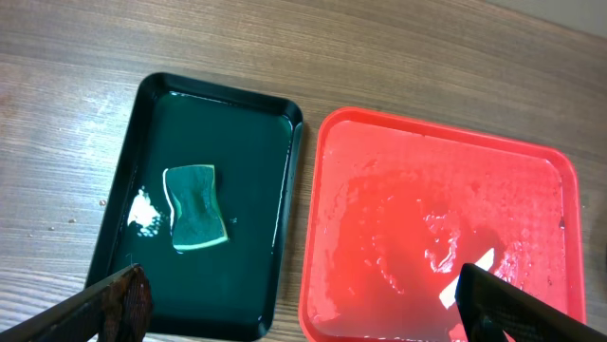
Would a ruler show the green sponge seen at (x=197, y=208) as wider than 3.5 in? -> No.
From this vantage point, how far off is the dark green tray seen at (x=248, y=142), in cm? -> 38.3 cm.
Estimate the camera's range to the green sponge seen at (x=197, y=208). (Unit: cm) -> 34.7 cm.
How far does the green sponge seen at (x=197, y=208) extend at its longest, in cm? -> 9.4 cm.
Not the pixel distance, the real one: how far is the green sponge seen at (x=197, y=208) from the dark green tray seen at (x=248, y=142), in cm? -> 9.9 cm.
